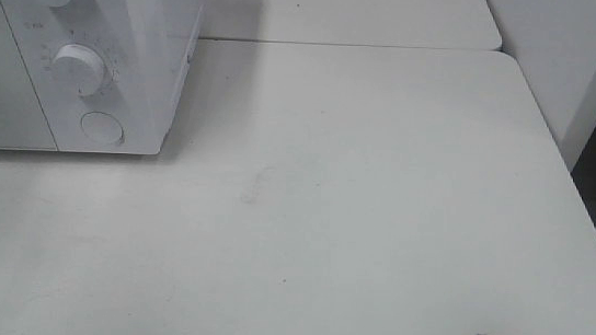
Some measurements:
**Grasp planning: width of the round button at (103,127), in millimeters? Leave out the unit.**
36

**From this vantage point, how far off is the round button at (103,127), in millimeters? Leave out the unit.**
489

